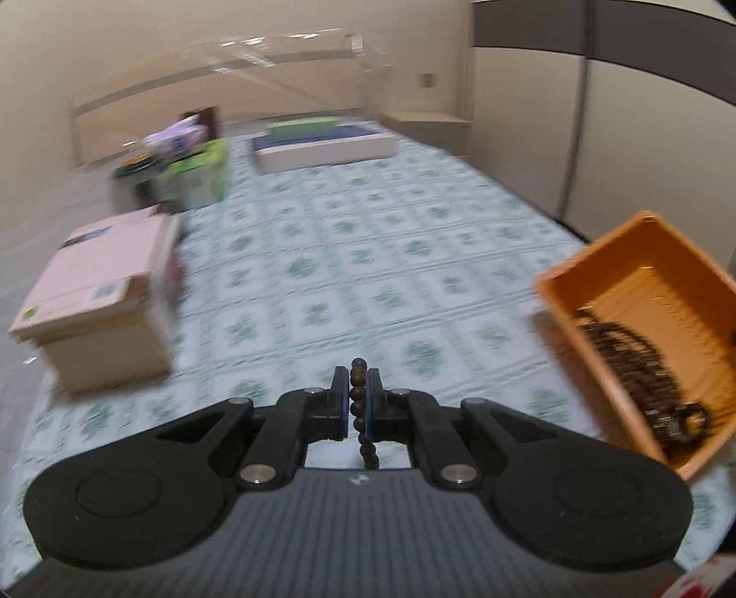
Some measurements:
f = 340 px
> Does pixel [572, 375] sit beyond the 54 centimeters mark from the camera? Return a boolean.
false
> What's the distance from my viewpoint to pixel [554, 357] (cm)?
32.1
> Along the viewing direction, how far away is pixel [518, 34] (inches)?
48.8
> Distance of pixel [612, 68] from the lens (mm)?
859
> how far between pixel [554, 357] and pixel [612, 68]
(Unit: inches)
53.3
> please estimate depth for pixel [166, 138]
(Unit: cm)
60.9
